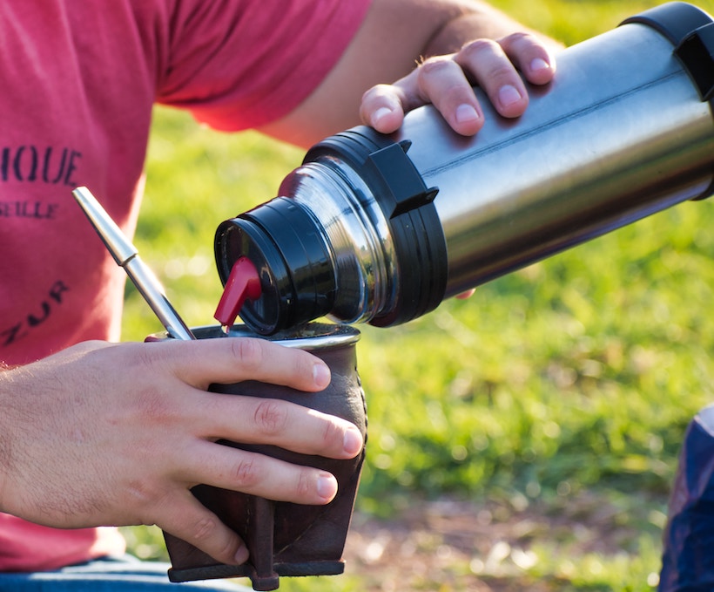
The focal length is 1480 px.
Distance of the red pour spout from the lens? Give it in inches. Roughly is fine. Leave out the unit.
28
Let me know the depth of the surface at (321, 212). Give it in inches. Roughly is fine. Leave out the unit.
28
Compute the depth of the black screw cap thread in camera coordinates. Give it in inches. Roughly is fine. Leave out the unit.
27
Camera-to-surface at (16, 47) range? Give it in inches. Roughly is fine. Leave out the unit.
34
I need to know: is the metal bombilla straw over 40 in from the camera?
No
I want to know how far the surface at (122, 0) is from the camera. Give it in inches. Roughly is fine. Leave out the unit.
36
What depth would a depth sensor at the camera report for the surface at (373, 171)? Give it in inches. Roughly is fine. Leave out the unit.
29
